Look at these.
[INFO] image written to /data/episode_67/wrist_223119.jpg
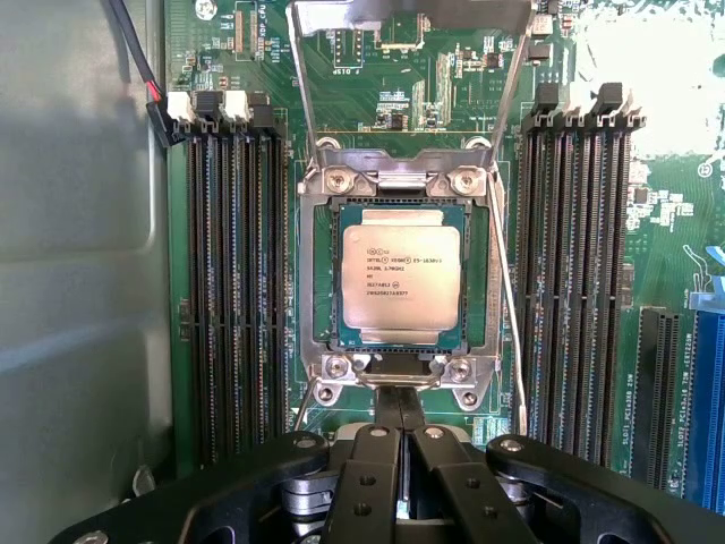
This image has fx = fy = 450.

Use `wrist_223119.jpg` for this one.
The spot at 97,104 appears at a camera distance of 14 centimeters.
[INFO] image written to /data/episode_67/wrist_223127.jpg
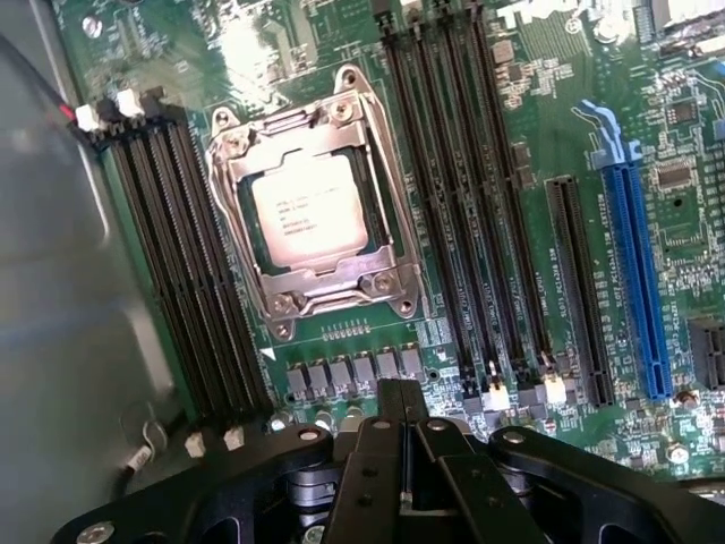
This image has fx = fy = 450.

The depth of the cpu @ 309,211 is 18 centimeters.
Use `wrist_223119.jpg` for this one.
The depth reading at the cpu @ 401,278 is 16 centimeters.
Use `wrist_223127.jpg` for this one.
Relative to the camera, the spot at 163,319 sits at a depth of 21 centimeters.
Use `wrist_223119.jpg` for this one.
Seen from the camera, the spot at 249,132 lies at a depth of 16 centimeters.
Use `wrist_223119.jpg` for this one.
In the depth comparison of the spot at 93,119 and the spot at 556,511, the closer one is the spot at 556,511.
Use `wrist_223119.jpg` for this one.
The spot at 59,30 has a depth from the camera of 12 centimeters.
